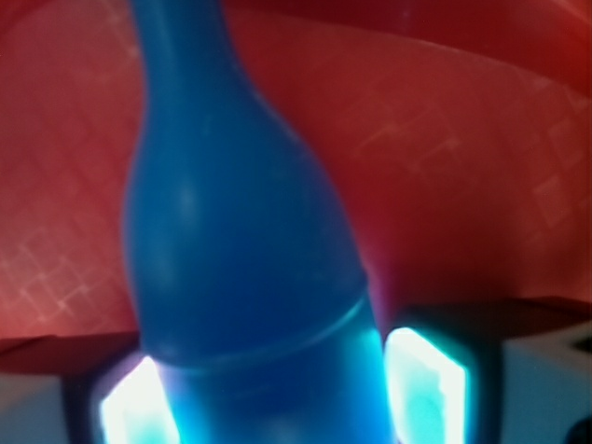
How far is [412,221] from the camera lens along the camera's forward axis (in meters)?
0.062

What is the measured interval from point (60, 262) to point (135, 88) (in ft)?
0.152

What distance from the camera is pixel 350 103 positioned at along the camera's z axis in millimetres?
57

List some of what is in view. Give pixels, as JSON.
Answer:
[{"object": "bottle", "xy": [240, 260]}]

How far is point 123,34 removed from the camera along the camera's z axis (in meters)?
0.052

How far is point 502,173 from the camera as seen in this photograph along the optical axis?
6.5cm

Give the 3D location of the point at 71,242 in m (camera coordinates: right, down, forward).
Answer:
(-0.053, 0.005, 0.068)

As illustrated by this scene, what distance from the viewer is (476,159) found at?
0.206 ft

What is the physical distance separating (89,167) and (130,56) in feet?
0.079

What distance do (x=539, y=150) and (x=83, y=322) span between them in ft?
0.378

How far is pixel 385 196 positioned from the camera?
61mm

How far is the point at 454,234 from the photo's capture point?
0.063m

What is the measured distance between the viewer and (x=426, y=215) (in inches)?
2.45

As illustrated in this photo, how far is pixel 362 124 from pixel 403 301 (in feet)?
0.124

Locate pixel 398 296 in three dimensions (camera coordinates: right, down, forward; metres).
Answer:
(0.022, 0.016, 0.066)
